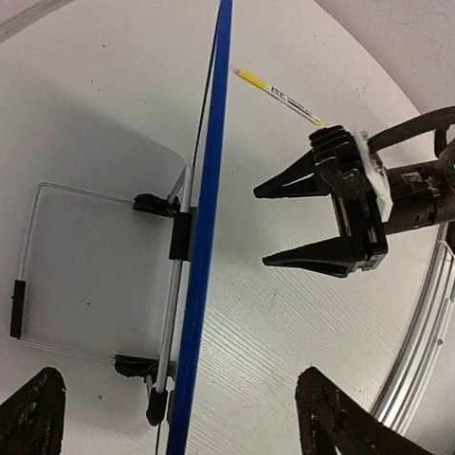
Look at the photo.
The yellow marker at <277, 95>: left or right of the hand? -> right
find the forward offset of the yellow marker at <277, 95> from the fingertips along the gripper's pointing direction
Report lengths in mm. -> about 392 millimeters
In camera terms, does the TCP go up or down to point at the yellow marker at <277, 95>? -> up
